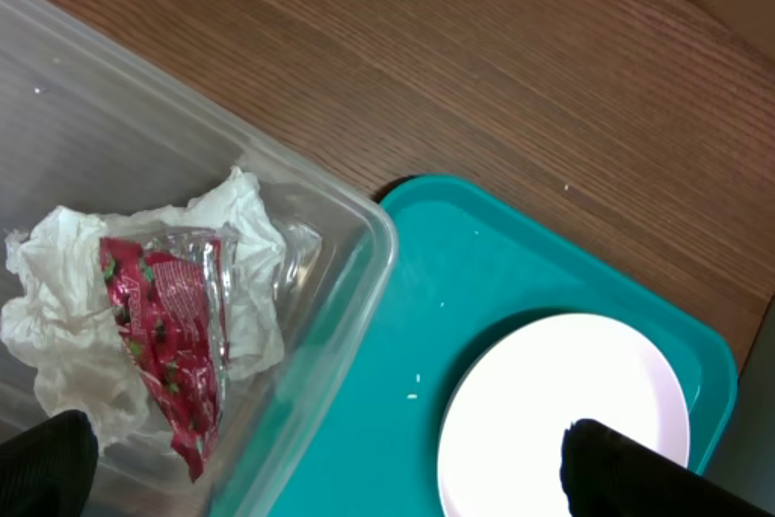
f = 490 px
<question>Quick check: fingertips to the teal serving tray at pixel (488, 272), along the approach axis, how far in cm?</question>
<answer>Approximately 22.3cm.</answer>
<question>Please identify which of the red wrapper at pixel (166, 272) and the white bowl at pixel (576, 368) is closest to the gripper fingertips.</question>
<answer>The red wrapper.</answer>
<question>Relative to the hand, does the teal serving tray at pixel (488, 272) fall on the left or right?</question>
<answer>Right, I think.</answer>
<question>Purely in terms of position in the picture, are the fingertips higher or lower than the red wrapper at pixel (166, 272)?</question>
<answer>In the picture, the fingertips appear lower than the red wrapper at pixel (166, 272).</answer>
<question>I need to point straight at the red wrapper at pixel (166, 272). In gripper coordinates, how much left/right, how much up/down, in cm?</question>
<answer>Go 7.9cm left and 3.5cm down.</answer>
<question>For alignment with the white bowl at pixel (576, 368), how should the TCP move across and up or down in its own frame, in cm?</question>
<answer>You'd move 17.0cm right and 14.1cm down.</answer>
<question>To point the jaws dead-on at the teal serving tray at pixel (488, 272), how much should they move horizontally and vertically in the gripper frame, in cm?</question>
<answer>Shift 10.6cm right and 7.7cm down.</answer>
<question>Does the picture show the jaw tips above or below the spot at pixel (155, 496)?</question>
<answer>The jaw tips appear above the spot at pixel (155, 496) in the picture.</answer>
